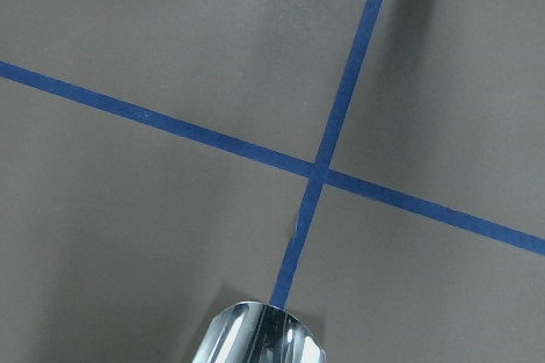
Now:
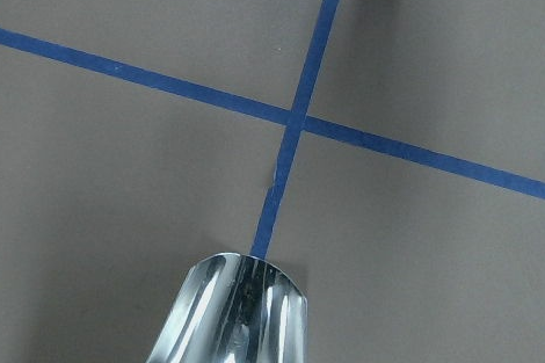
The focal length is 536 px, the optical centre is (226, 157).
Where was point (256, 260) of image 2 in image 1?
[276, 309]
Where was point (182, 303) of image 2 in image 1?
[203, 349]
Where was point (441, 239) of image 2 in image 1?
[456, 295]
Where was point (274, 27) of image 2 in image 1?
[300, 81]
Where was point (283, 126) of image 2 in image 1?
[306, 179]
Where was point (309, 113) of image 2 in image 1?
[331, 166]
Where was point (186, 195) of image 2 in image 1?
[209, 242]
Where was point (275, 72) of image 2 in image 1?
[300, 125]
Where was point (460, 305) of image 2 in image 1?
[473, 361]
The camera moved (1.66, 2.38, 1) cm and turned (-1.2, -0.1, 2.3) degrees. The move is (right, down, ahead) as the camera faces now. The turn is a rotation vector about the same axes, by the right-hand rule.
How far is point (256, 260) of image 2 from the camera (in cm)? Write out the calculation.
Match in image 1: (276, 309)
Lens distortion: small
Corrected for the turn = (276, 309) rotated by (1.2, 0.1, -2.3) degrees = (282, 295)
Disparity in y = 295 − 260 = 35 px
Pixels from centre = 295 − 157 = 138 px
Depth = (focal length × move down − pixels from centre × move ahead) ÷ disparity = (536 × 2.38 − 138 × 1) ÷ 35 = (1275.68 − 138) ÷ 35 = 1137.68 ÷ 35 = 32.5 cm
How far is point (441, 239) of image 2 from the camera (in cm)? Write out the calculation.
Match in image 1: (456, 295)
Lens distortion: small
Corrected for the turn = (456, 295) rotated by (1.2, 0.1, -2.3) degrees = (461, 274)
Disparity in y = 274 − 239 = 35 px
Pixels from centre = 274 − 157 = 117 px
Depth = (focal length × move down − pixels from centre × move ahead) ÷ disparity = (536 × 2.38 − 117 × 1) ÷ 35 = (1275.68 − 117) ÷ 35 = 1158.68 ÷ 35 = 33.1 cm
